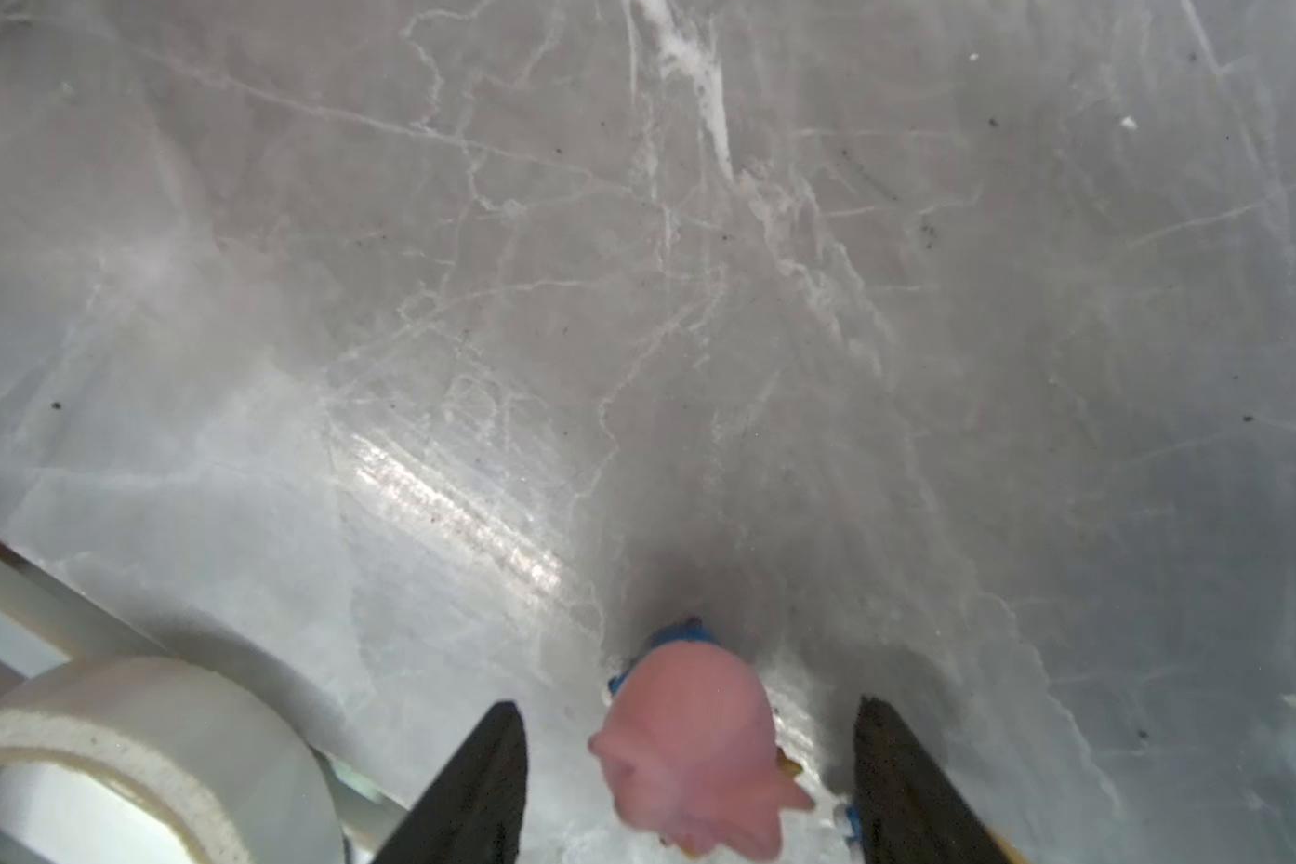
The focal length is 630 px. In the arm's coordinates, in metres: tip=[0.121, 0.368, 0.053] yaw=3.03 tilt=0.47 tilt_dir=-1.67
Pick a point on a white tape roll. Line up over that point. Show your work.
White tape roll: pixel (155, 725)
Spot straight below the gripper: (696, 633)
Error right in the picture ≈ -0.101 m
Error up in the picture ≈ -0.009 m
Picture right, in the arm's axes = (cos(yaw), sin(yaw)) = (cos(3.03), sin(3.03)) = (-0.994, 0.111)
Picture up, in the arm's axes = (-sin(yaw), cos(yaw)) = (-0.111, -0.994)
Move = error right * picture right + error up * picture up = -0.101 * (-0.994, 0.111) + (-0.009) * (-0.111, -0.994) = (0.101, -0.002) m
New position = tip + move = (0.121, 0.368) + (0.101, -0.002) = (0.222, 0.366) m
Length of the move = sqrt(0.101^2 + (-0.002)^2) = 0.101 m
Lined up already (within 0.02 m)? 0.101 >= 0.02, so no
